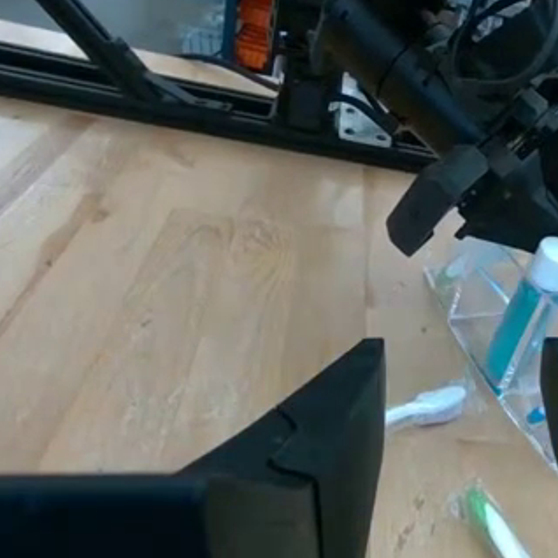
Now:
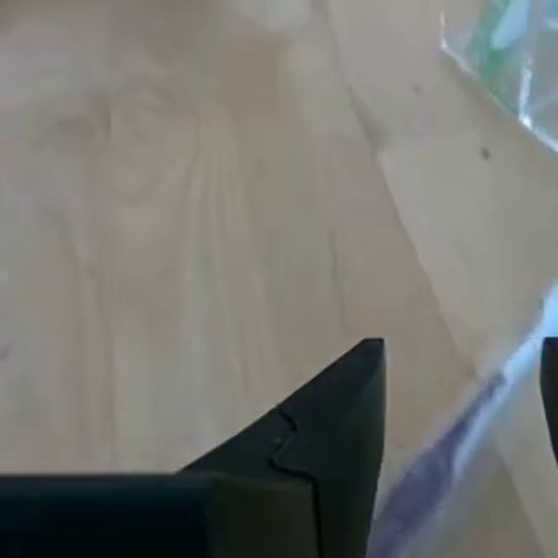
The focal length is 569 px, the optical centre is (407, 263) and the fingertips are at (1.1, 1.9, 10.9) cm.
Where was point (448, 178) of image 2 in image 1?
[398, 332]
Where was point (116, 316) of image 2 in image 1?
[206, 328]
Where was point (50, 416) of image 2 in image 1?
[158, 360]
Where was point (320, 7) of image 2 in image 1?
[368, 223]
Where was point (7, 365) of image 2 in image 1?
[144, 330]
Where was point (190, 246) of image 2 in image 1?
[254, 312]
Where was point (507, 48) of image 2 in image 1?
[453, 277]
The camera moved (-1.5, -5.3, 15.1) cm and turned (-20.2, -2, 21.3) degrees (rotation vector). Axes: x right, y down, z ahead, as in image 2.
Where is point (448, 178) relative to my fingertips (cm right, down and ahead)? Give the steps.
In image 1: (398, 332)
Lens distortion: small
Corrected for the turn = (398, 332) rotated by (20.2, 2, -21.3) degrees = (406, 128)
Parallax in y = 128 - 178 = -50 px
Pixels from centre = 128 - 263 = -135 px
Depth = (focal length * move down - pixels from centre * move ahead) / parallax = (569 * (-5.3) - (-135) * 15.1) / (-50) = (-3015.7 - (-2038.5)) / (-50) = -977.2 / (-50) = 19.5 cm
Right of the camera = (x - centre x) * depth / focal length = (448 - 407) * 19.5 / 569 = 1.4 cm
Down from the camera = (y - centre y) * depth / focal length = (178 - 263) * 19.5 / 569 = -2.9 cm
Offset = (right, down, depth) - fingertips = (1.4, -2.9, 19.5) - (1.1, 1.9, 10.9) = (0.3, -4.8, 8.6) cm
If I closed now, would that point be between the fingertips? no
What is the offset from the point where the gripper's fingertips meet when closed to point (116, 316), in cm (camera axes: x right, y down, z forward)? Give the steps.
In image 1: (206, 328)
Lens distortion: small
Corrected for the turn = (206, 328) rotated by (20.2, 2, -21.3) degrees = (228, 195)
Parallax in y = 195 - 316 = -121 px
Pixels from centre = 195 - 263 = -68 px
Depth = (focal length * move down - pixels from centre * move ahead) / parallax = (569 * (-5.3) - (-68) * 15.1) / (-121) = (-3015.7 - (-1026.8)) / (-121) = -1988.9 / (-121) = 16.4 cm
Right of the camera = (x - centre x) * depth / focal length = (116 - 407) * 16.4 / 569 = -8.4 cm
Down from the camera = (y - centre y) * depth / focal length = (316 - 263) * 16.4 / 569 = 1.5 cm
Offset = (right, down, depth) - fingertips = (-8.4, 1.5, 16.4) - (1.1, 1.9, 10.9) = (-9.5, -0.4, 5.5) cm
If I closed now, would that point be between the fingertips? no
